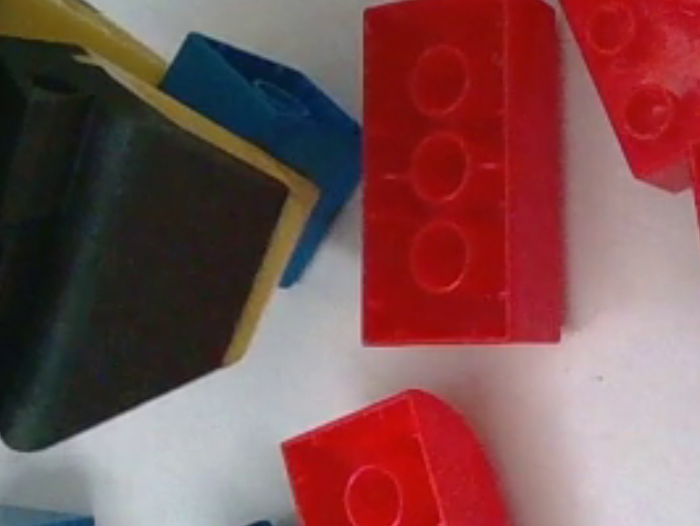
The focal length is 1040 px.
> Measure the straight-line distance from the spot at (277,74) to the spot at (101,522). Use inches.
4.8 inches
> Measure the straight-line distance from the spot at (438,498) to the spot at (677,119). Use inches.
3.0 inches
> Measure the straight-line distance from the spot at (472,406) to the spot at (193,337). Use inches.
2.3 inches
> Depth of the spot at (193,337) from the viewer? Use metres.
0.178 metres
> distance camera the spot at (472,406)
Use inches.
8.0 inches
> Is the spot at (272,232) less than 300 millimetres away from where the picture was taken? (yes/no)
Yes
